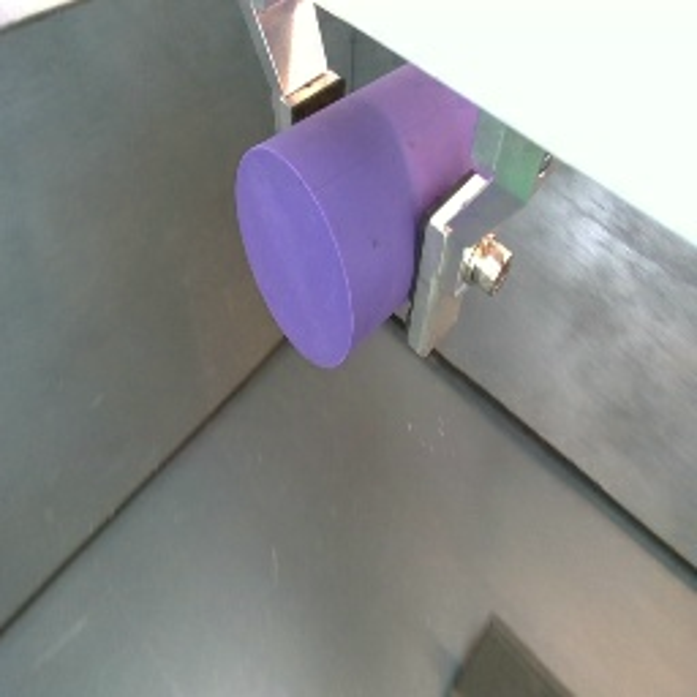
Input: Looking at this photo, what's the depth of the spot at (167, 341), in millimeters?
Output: 290 mm
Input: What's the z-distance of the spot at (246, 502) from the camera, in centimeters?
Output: 28.9 cm
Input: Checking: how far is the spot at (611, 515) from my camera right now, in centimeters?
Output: 30.1 cm
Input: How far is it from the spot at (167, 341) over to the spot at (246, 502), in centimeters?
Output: 9.8 cm
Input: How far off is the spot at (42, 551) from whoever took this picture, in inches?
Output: 9.8 in
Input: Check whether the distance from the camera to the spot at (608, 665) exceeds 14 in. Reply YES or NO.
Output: NO
